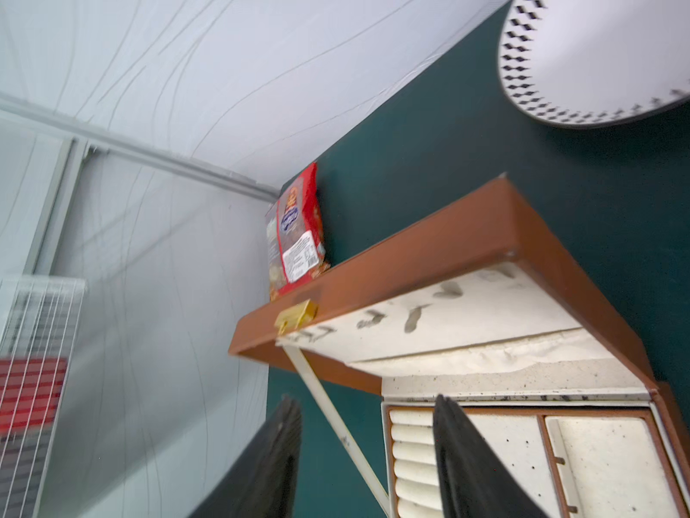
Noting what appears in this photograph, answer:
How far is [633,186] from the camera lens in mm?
222

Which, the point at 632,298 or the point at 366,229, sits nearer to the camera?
the point at 632,298

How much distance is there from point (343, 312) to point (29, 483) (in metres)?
0.507

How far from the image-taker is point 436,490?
251 mm

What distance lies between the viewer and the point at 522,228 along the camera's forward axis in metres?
0.085

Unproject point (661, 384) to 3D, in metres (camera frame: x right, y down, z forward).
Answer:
(0.202, 0.075, 0.175)

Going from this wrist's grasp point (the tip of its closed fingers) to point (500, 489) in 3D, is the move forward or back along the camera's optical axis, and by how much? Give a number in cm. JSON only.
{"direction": "back", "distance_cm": 3.7}

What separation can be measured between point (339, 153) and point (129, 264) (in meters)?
0.474

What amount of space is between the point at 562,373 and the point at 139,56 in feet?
2.071

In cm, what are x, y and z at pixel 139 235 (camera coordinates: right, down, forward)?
(-42.7, -4.8, 63.1)

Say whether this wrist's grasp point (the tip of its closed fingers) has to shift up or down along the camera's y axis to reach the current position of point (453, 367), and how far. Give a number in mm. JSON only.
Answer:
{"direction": "down", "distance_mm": 34}

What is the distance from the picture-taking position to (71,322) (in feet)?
1.498

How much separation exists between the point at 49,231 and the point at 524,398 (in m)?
0.737

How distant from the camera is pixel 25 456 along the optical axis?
0.382 metres

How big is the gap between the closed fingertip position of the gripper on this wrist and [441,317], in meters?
0.079

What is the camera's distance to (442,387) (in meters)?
0.263

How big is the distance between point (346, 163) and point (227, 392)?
522 mm

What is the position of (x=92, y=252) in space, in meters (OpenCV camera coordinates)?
(-0.479, -0.012, 0.581)

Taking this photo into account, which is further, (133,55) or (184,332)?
(184,332)

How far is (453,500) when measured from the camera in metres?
0.078

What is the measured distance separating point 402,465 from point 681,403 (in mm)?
219

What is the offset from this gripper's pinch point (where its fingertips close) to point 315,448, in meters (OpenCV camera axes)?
(-0.053, 0.241, 0.390)

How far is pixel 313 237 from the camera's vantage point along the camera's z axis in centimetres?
54.0

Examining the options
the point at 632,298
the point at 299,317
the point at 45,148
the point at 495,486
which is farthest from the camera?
the point at 45,148

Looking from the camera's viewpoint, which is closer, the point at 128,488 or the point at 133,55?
the point at 133,55

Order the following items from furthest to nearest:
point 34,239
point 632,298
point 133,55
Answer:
point 34,239 → point 133,55 → point 632,298

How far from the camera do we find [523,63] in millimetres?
291
